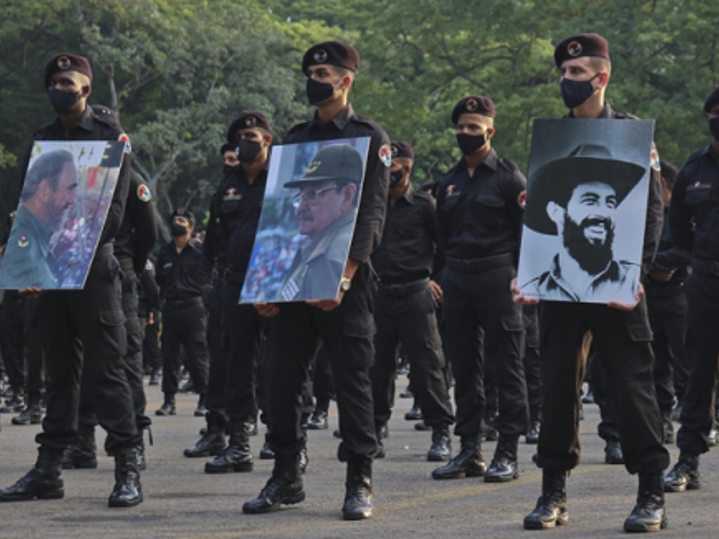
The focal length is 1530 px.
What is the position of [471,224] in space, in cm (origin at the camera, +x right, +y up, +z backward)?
(72, 29, -981)

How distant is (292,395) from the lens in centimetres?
799

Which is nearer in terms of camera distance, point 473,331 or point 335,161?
point 335,161

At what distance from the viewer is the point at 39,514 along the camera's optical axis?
7.84 m

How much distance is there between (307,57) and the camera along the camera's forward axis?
7769 mm

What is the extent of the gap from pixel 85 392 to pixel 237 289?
1.22m

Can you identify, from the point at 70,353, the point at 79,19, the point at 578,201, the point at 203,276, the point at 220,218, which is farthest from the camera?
the point at 79,19

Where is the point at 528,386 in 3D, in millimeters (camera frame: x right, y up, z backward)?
(1395, -962, -12631)

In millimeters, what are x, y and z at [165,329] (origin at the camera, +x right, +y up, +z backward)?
(-2149, -667, -16860)

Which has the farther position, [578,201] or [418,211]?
[418,211]

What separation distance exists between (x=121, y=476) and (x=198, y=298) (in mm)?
8628

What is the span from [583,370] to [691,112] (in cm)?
2818

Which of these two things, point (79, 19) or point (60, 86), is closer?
point (60, 86)

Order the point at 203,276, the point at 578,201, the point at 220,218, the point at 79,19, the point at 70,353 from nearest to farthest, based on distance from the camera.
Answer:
1. the point at 578,201
2. the point at 70,353
3. the point at 220,218
4. the point at 203,276
5. the point at 79,19

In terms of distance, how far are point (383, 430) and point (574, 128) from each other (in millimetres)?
5632

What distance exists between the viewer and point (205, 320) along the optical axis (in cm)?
1810

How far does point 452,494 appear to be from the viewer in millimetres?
8781

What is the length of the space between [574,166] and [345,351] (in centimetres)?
152

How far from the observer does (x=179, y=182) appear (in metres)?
47.0

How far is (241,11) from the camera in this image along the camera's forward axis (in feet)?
149

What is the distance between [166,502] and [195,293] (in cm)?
839

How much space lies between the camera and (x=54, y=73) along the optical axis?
27.2 feet

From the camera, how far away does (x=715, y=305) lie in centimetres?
866
